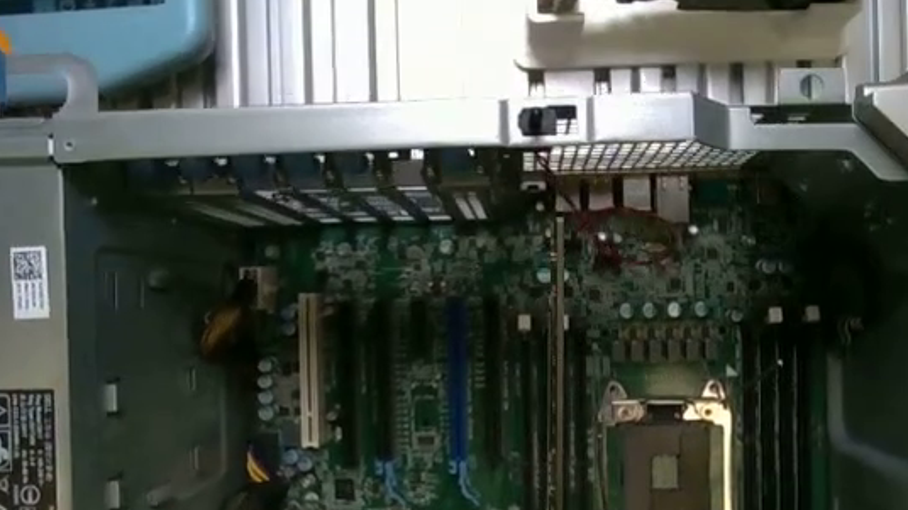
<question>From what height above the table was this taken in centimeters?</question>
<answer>39.7 cm</answer>
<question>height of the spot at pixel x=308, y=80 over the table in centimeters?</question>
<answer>0.0 cm</answer>
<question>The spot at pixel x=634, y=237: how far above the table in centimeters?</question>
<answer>1.7 cm</answer>
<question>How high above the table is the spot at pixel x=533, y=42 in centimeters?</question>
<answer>0.0 cm</answer>
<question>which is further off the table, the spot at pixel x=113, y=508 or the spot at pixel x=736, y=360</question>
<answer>The spot at pixel x=113, y=508</answer>
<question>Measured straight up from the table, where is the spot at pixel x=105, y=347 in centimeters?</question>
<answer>14.3 cm</answer>
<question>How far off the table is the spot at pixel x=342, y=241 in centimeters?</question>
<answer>1.7 cm</answer>
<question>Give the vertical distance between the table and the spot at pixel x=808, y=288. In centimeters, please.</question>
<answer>1.8 cm</answer>
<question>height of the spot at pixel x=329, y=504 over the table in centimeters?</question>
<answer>1.6 cm</answer>
